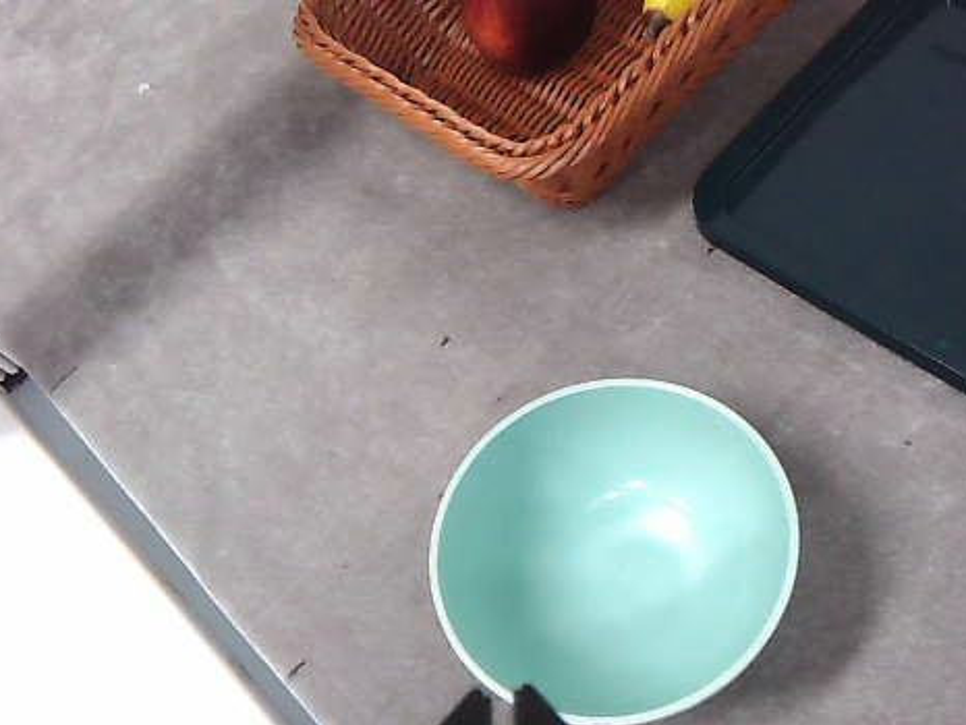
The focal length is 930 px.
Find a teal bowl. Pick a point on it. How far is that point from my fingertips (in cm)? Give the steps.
Where the fingertips would meet: pixel (504, 718), depth ≈ 12.3 cm
Teal bowl: pixel (616, 529), depth ≈ 35.9 cm
Ahead = object depth − fingertip depth = 35.9 − 12.3 = 23.6 cm
Right of the fingertips ≈ 4.5 cm
Down from the fingertips ≈ -1.6 cm
Straight-line distance = √(ahead² + right² + down²) = √(23.6² + 4.5² + (-1.6)²) = 24.1 cm
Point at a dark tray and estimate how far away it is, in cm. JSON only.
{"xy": [940, 185], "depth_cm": 37.4}
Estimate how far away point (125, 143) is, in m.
0.552
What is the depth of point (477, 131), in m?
0.378
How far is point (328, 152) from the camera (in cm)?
49.6
